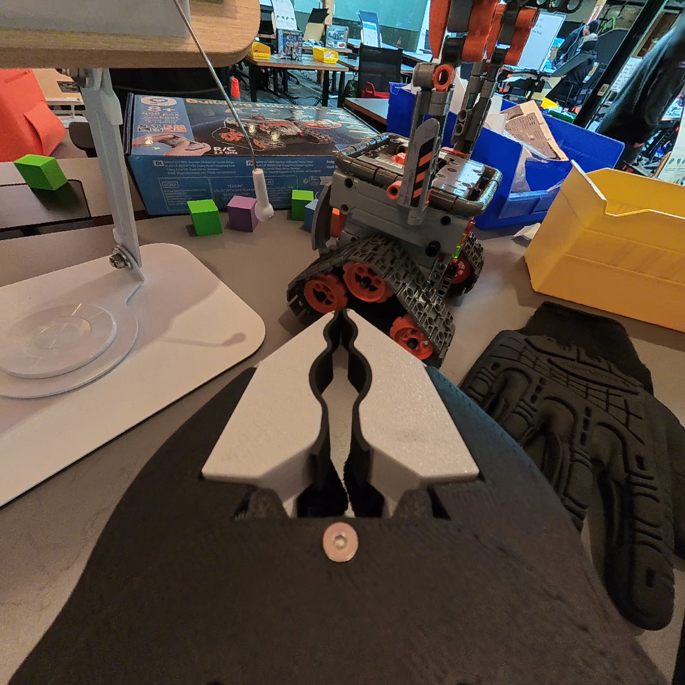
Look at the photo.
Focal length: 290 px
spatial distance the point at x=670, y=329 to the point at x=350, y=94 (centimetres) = 468.5
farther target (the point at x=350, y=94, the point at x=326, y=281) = point at x=350, y=94
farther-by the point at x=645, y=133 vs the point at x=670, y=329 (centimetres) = 87.3
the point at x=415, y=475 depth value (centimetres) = 6.3
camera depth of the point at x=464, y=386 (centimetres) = 19.7
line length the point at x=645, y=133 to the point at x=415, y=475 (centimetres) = 187.4
